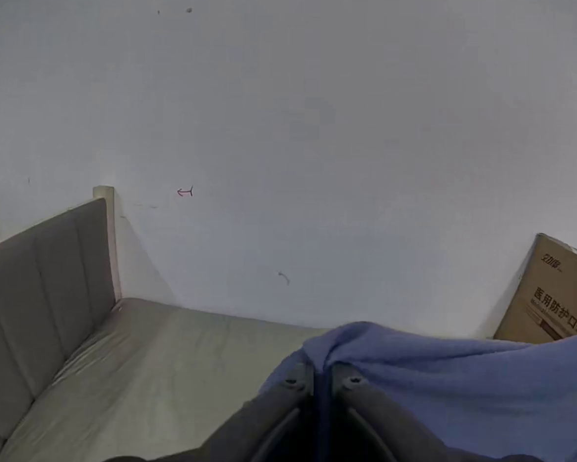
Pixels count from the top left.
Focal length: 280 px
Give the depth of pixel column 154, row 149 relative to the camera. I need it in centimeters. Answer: 78.2 centimeters, roughly.
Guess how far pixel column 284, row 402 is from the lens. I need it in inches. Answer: Roughly 3.0 inches from the viewpoint.
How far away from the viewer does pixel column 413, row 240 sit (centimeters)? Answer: Roughly 82.5 centimeters from the viewpoint.
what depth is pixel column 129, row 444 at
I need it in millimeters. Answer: I'd say 400 millimeters.
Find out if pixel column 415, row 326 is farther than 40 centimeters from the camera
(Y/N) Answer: Y.
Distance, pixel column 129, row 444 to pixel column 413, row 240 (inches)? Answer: Just about 36.8 inches.
